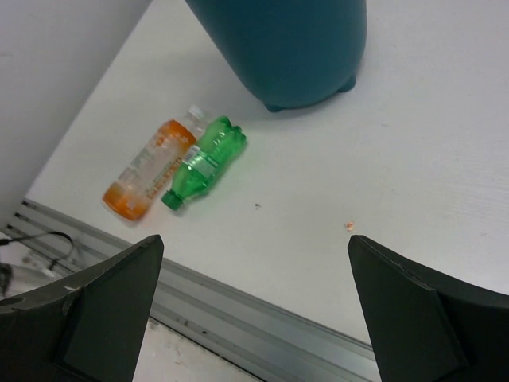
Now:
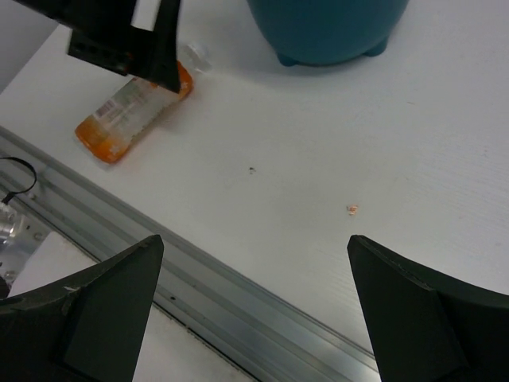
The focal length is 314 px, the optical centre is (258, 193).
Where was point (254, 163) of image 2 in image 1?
[258, 200]
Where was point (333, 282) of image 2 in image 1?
[343, 294]
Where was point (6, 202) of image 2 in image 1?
[51, 268]
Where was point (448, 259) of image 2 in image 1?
[441, 255]
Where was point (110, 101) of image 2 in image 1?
[127, 167]
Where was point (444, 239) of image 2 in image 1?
[435, 238]
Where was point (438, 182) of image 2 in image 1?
[421, 189]
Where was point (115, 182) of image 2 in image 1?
[141, 237]
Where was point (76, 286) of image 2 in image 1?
on the gripper
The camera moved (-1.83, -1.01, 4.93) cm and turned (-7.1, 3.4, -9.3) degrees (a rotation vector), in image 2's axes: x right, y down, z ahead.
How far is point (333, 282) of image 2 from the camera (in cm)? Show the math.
Same point in image 1: (343, 294)
Lens distortion: small
With the camera's turn undone = (343, 294) rotated by (7.1, -3.4, 9.3) degrees = (307, 262)
Disparity in x = 307 − 333 = -26 px
Pixels from centre = 307 − 258 = 49 px
Depth = (focal length × move right − pixels from centre × move ahead) / disparity = (314 × (-1.83) − 49 × 4.93) / (-26) = (-574.62 − 241.57) / (-26) = -816.19 / (-26) = 31.4 cm
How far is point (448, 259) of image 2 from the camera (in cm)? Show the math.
Same point in image 1: (441, 255)
Lens distortion: small
With the camera's turn undone = (441, 255) rotated by (7.1, -3.4, 9.3) degrees = (405, 240)
Disparity in x = 405 − 448 = -43 px
Pixels from centre = 405 − 258 = 147 px
Depth = (focal length × move right − pixels from centre × move ahead) / disparity = (314 × (-1.83) − 147 × 4.93) / (-43) = (-574.62 − 724.71) / (-43) = -1299.33 / (-43) = 30.2 cm
